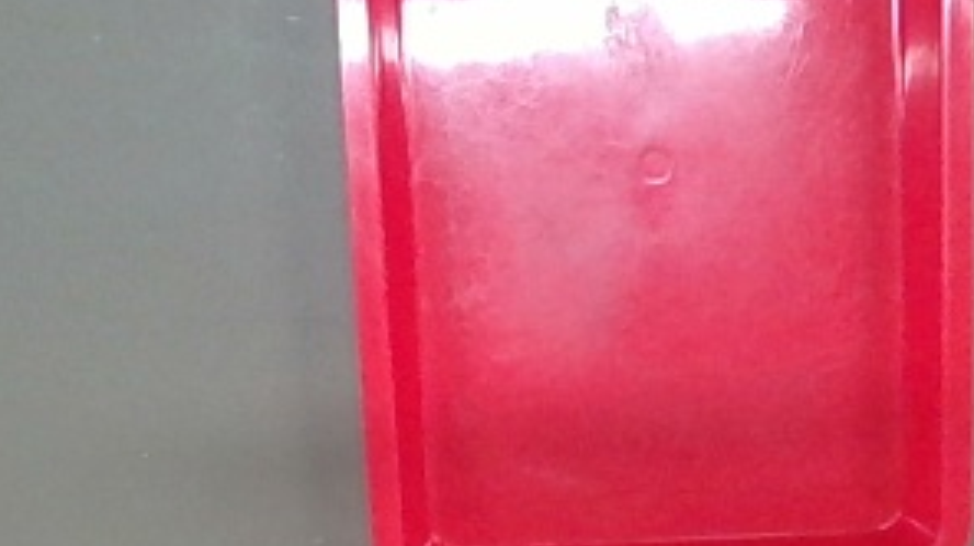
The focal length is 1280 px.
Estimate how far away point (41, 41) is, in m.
0.560
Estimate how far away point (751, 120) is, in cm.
55.6
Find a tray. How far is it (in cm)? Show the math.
Position in the image: (659, 70)
Opposite edges: (352, 234), (973, 203)
Size in pixels = √((973 − 352)² + (234 − 203)²) = 622 px
True size ≈ 26.3 cm
Distance from the camera = focal length × true size / size in pixels = 1280 × 26.3 / 622 = 54.1 cm
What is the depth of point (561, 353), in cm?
57.2
